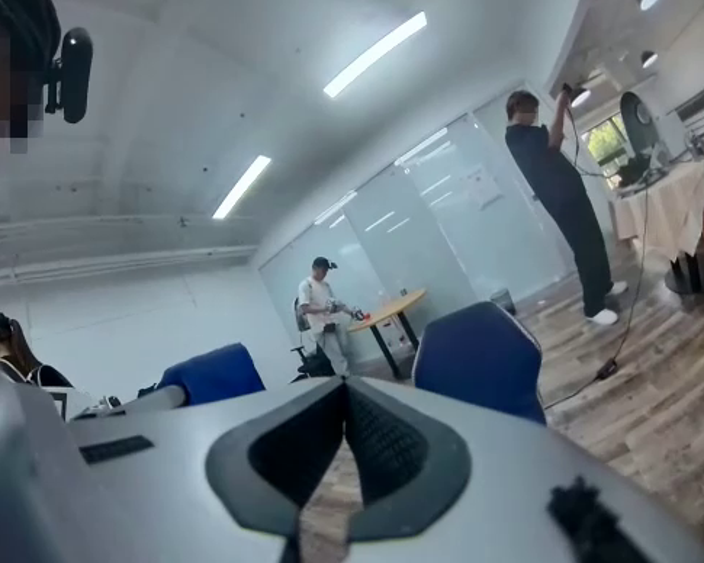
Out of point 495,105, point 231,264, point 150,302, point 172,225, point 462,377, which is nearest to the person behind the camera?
point 462,377

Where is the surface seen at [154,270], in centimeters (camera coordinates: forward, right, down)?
(282.4, -319.3, -14.4)

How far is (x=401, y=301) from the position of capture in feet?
7.840

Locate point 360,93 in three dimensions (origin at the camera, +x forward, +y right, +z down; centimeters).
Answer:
(261.0, 13.9, -277.0)

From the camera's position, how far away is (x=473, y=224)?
246.1 cm

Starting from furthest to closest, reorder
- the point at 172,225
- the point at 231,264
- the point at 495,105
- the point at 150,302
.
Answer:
the point at 231,264 > the point at 172,225 > the point at 150,302 > the point at 495,105

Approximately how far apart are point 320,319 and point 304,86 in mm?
3007

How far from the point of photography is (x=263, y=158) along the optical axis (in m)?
2.163

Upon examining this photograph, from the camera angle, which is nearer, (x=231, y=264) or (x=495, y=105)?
(x=495, y=105)

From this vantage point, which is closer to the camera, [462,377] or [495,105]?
[462,377]

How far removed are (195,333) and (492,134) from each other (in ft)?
16.573

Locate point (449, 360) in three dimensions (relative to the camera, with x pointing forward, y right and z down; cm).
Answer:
(74.5, 35.5, 29.1)

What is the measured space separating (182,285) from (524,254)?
4.993 meters

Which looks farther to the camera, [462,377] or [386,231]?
[386,231]

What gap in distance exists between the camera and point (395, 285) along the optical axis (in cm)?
302.3

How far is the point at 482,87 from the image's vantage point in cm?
201.6

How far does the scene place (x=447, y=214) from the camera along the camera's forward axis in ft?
8.452

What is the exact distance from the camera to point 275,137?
282.9cm

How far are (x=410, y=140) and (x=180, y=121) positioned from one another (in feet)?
9.766

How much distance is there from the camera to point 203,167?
2.690m

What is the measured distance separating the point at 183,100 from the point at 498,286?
14.421ft

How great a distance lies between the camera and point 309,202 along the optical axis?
3.409 meters

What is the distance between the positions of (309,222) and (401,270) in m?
1.668
